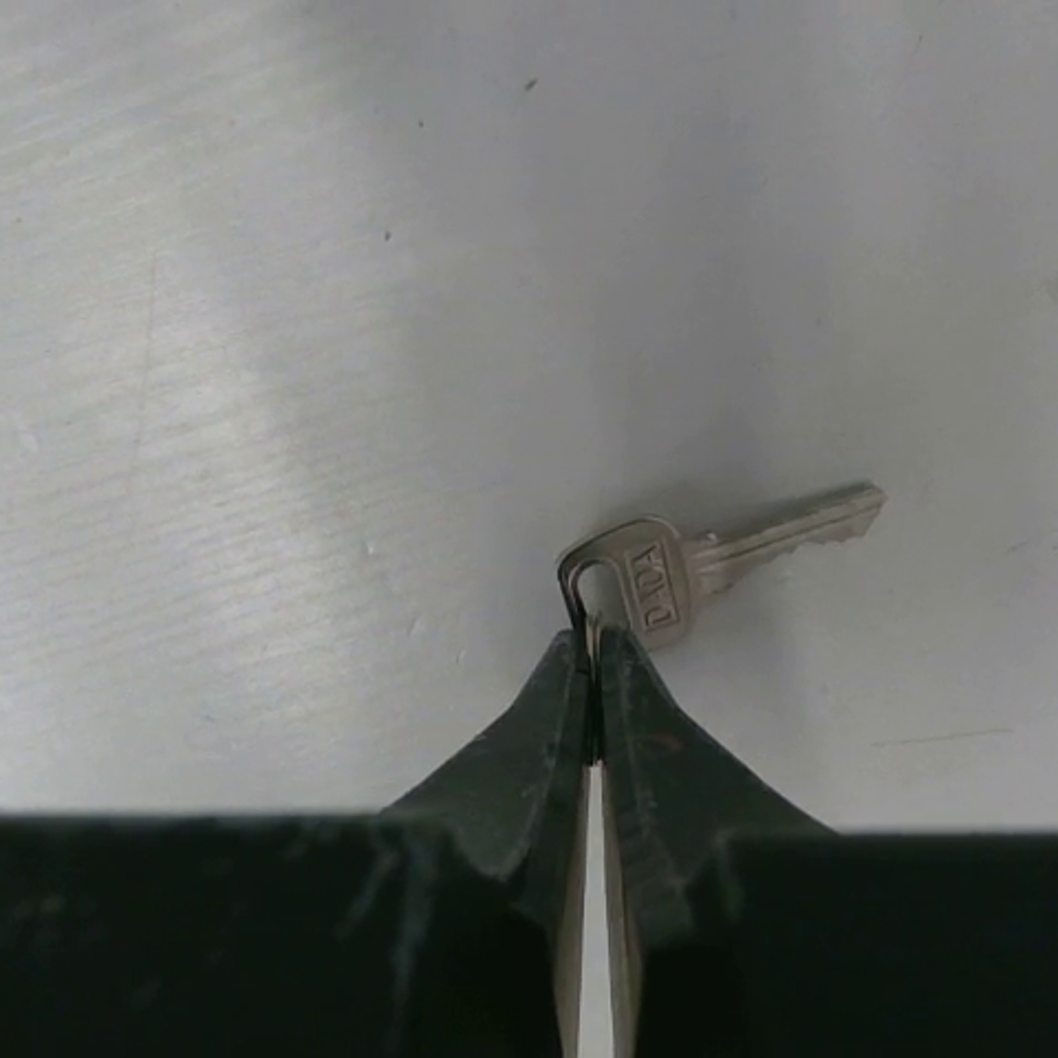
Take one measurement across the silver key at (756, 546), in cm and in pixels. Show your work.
Actual span ≈ 5.3 cm
Endpoints: (570, 609), (882, 505)
Apparent span = √((882 - 570)² + (609 - 505)²) = 329 px
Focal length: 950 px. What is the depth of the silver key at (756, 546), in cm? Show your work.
Distance = focal length · actual span / apparent span = 950 · 5.3 / 329 = 15.3 cm
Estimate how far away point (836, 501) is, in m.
0.153
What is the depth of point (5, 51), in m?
0.126
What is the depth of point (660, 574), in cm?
15.3
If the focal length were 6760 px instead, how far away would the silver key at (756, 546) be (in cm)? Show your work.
Distance = focal length · actual span / apparent span = 6760 · 5.3 / 329 = 108.9 cm
